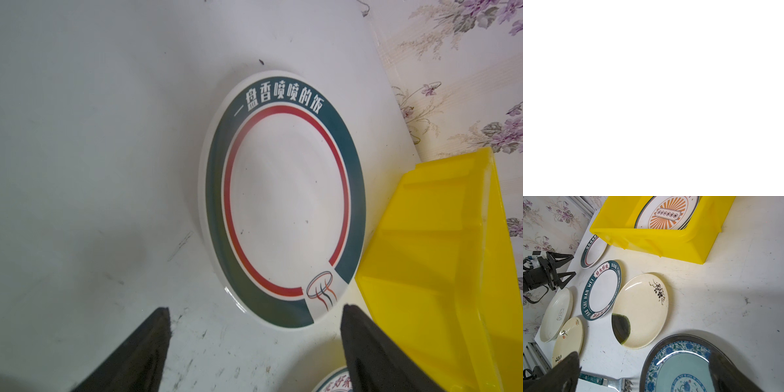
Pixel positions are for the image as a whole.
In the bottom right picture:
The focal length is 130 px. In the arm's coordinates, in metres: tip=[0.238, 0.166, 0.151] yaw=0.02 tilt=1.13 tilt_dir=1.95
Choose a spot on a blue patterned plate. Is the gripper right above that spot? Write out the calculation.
Blue patterned plate: pixel (678, 372)
Where the gripper would land: (700, 363)
Error right in the picture ~ -0.036 m
Error up in the picture ~ -0.010 m
Picture right, in the arm's axes = (cos(yaw), sin(yaw)) = (cos(0.02), sin(0.02)) = (1.000, 0.020)
Picture up, in the arm's axes = (-sin(yaw), cos(yaw)) = (-0.020, 1.000)
Move = error right * picture right + error up * picture up = -0.036 * (1.000, 0.020) + (-0.010) * (-0.020, 1.000) = (-0.036, -0.011) m
New position = tip + move = (0.238, 0.166) + (-0.036, -0.011) = (0.202, 0.155) m
Distance to move = sqrt((-0.036)**2 + (-0.011)**2) = 0.038 m
Lined up (within 0.02 m)? 0.038 >= 0.02, so no
